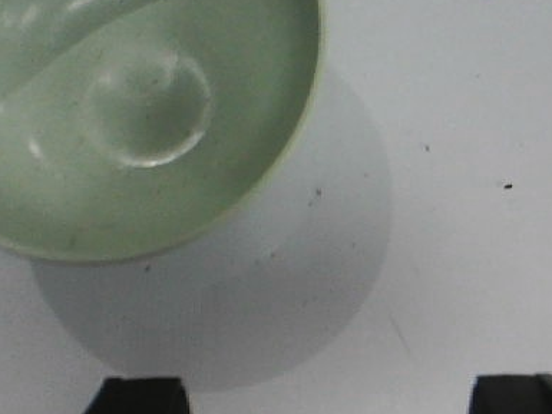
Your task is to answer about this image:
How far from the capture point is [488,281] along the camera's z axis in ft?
0.837

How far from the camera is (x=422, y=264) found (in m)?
0.258

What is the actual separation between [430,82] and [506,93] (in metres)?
0.029

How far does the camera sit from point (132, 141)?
273 millimetres

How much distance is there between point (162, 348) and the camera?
257 millimetres

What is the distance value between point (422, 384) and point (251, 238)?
3.23 inches

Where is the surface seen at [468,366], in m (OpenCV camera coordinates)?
(0.069, 0.057, 0.250)

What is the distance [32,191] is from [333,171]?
0.107 m

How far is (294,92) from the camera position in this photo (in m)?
0.232

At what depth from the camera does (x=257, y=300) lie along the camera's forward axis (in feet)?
0.849

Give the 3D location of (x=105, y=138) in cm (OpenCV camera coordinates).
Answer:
(-6.4, -2.6, 27.4)

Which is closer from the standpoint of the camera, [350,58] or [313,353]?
[313,353]

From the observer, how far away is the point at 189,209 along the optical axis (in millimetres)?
241

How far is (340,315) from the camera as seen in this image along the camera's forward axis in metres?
0.256

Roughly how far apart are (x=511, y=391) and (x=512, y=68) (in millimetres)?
196

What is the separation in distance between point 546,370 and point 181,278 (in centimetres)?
13.7

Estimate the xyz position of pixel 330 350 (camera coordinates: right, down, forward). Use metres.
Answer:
(0.020, 0.052, 0.254)

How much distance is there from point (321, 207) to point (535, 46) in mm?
104

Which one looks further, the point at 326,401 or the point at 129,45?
the point at 129,45

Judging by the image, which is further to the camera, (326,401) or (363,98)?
(363,98)

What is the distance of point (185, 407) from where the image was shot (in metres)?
0.108
